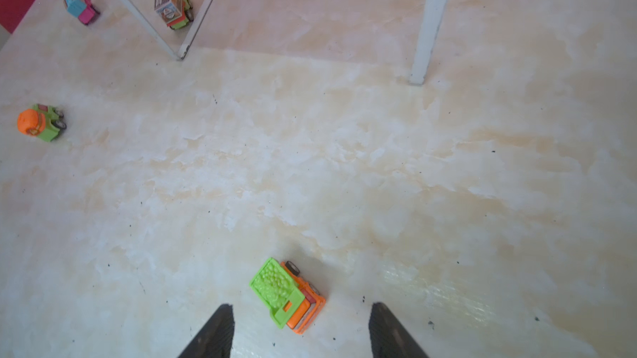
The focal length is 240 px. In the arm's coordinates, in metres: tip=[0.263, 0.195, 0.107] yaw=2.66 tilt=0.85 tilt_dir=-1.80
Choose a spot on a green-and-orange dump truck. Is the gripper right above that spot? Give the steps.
Green-and-orange dump truck: at (285, 294)
Going straight down, the gripper lands at: (333, 294)
Gap right in the image ≈ -0.030 m
Gap up in the image ≈ 0.000 m
Image right, in the arm's axes = (cos(yaw), sin(yaw)) = (cos(2.66), sin(2.66)) = (-0.886, 0.463)
Image up, in the arm's axes = (-sin(yaw), cos(yaw)) = (-0.463, -0.886)
Move = gap right × image right + gap up × image up = -0.030 × (-0.886, 0.463) + 0.000 × (-0.463, -0.886) = (0.027, -0.014) m
Target = tip + move = (0.263, 0.195) + (0.027, -0.014) = (0.290, 0.181) m
Distance to move = √(0.027² + (-0.014)²) = 0.030 m
Lined up (within 0.02 m)? 0.030 ≥ 0.02, so no
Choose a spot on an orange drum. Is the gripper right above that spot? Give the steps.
Orange drum: at (39, 123)
Going straight down, the gripper lands at: (333, 294)
Gap right in the image ≈ -0.358 m
Gap up in the image ≈ 0.180 m
Image right, in the arm's axes = (cos(yaw), sin(yaw)) = (cos(2.66), sin(2.66)) = (-0.886, 0.463)
Image up, in the arm's axes = (-sin(yaw), cos(yaw)) = (-0.463, -0.886)
Move = gap right × image right + gap up × image up = -0.358 × (-0.886, 0.463) + 0.180 × (-0.463, -0.886) = (0.234, -0.325) m
Target = tip + move = (0.263, 0.195) + (0.234, -0.325) = (0.497, -0.130) m
Distance to move = √(0.234² + (-0.325)²) = 0.400 m
Lined up (within 0.02 m)? 0.400 ≥ 0.02, so no
